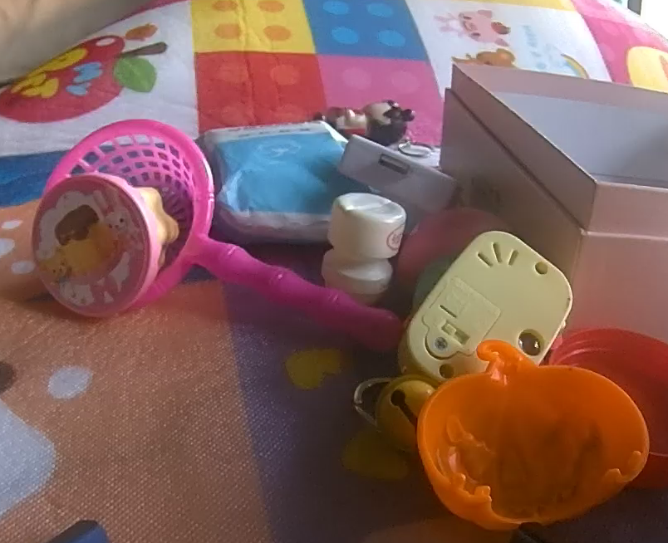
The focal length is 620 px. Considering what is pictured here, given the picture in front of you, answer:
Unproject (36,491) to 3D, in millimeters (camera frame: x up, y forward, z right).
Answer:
(-60, 153, -85)

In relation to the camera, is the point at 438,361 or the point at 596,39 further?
the point at 596,39

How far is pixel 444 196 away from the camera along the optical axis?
24.3cm

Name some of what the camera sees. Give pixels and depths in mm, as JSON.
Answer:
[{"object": "yellow toy", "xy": [488, 307], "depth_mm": 180}, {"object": "blue packet", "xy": [281, 183], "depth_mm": 261}, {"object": "round pink toy", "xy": [90, 249], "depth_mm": 223}, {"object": "gold bell", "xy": [401, 403], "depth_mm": 169}, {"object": "white bottle", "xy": [364, 249], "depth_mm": 216}, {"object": "red bowl", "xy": [663, 407], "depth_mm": 190}]

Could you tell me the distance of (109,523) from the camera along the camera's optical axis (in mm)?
147

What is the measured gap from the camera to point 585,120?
36.9cm

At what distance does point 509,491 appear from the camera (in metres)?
0.145

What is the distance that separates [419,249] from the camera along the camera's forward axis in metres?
0.222

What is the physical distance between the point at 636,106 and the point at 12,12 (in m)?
1.167

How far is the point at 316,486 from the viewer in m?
0.162

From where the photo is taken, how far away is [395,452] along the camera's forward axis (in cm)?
17.4

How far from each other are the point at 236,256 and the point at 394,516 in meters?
0.115

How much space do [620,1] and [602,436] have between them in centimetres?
161.8

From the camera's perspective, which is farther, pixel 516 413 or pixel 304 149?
pixel 304 149

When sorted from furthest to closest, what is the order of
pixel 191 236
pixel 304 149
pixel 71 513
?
pixel 304 149 > pixel 191 236 > pixel 71 513

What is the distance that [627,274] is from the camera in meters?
0.198

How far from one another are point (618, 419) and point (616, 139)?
289 millimetres

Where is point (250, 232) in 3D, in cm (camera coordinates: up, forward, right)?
(1.6, 25.2, -3.4)
